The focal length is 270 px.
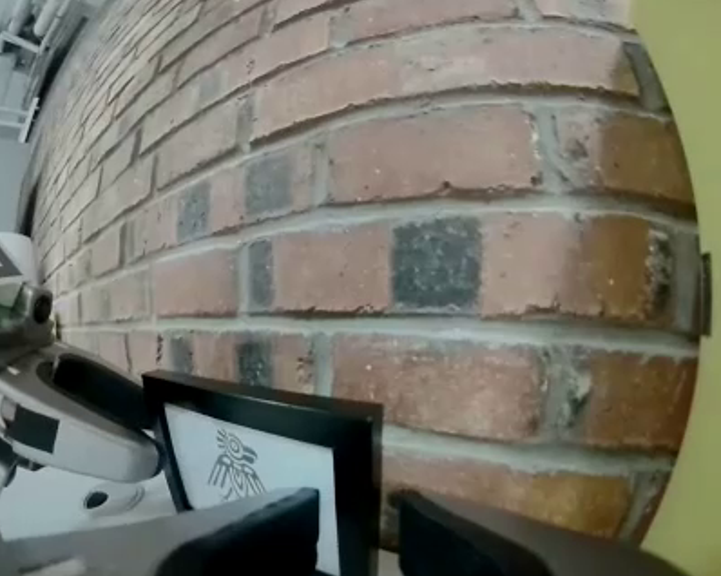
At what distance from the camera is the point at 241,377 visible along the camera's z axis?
16.7cm

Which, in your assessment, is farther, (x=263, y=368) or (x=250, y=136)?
(x=250, y=136)

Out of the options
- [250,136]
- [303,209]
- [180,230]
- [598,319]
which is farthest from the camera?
[180,230]

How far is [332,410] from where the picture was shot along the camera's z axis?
0.10m

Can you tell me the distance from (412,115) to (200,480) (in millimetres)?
229

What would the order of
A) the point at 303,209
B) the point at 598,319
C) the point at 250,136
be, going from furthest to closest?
1. the point at 250,136
2. the point at 303,209
3. the point at 598,319

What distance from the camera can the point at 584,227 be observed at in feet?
0.34

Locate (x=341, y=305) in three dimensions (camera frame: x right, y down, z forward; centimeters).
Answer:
(-1.0, 0.9, 14.3)

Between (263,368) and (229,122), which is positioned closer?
(263,368)

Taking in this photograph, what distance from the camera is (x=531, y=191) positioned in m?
0.11

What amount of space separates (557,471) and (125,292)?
381 millimetres

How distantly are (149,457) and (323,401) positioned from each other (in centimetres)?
10.2

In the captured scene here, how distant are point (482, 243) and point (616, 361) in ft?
0.26

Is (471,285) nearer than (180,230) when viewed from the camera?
Yes

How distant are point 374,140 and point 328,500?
6.99 inches

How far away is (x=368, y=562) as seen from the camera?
0.08 metres

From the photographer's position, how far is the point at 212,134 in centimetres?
19.8

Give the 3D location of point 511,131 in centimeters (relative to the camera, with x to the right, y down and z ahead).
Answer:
(7.0, -7.8, 11.8)

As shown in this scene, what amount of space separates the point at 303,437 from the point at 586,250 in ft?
0.47

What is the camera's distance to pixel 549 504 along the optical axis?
91 mm

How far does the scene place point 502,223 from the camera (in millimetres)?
117

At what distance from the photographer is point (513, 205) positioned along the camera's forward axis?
0.380 feet

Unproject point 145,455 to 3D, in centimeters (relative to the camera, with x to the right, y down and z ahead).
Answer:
(-11.1, 7.8, 10.0)
